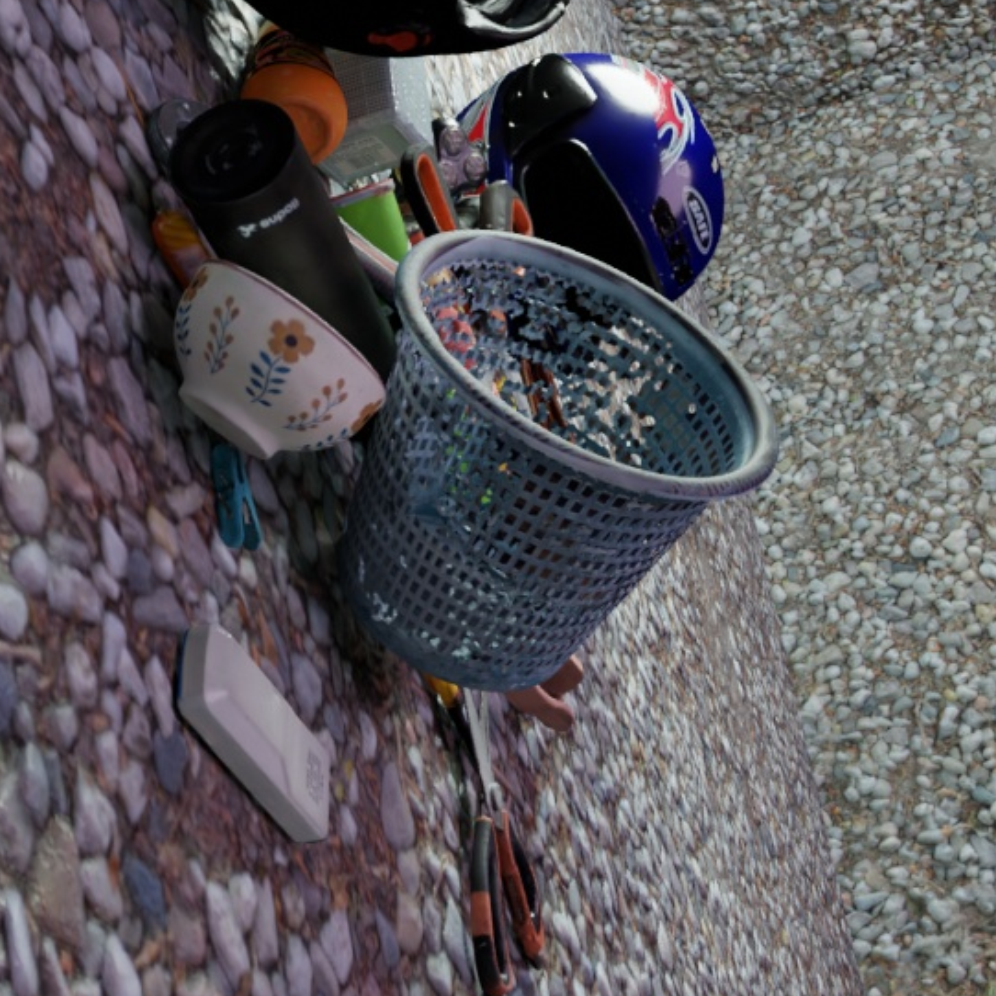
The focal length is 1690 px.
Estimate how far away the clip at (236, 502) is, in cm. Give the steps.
Opposite edges: (221, 442), (242, 550)
Physical size across the line of sight ≈ 5.6 cm
Size in the image = √((242 − 221)² + (550 − 442)²) = 110 px
Depth = focal length × physical size / size in the image = 1690 × 5.6 / 110 = 86.0 cm
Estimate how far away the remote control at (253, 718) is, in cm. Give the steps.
Opposite edges: (181, 647), (328, 833)
Physical size across the line of sight ≈ 11.0 cm
Size in the image = √((328 − 181)² + (833 − 647)²) = 237 px
Depth = focal length × physical size / size in the image = 1690 × 11.0 / 237 = 78.4 cm
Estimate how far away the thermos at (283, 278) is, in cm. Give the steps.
Opposite edges: (258, 99), (275, 455)
Physical size across the line of sight ≈ 19.7 cm
Size in the image = √((275 − 258)² + (455 − 99)²) = 356 px
Depth = focal length × physical size / size in the image = 1690 × 19.7 / 356 = 93.5 cm
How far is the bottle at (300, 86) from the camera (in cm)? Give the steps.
Opposite edges: (251, 48), (346, 131)
Physical size across the line of sight ≈ 8.0 cm
Size in the image = √((346 − 251)² + (131 − 48)²) = 126 px
Depth = focal length × physical size / size in the image = 1690 × 8.0 / 126 = 107.3 cm
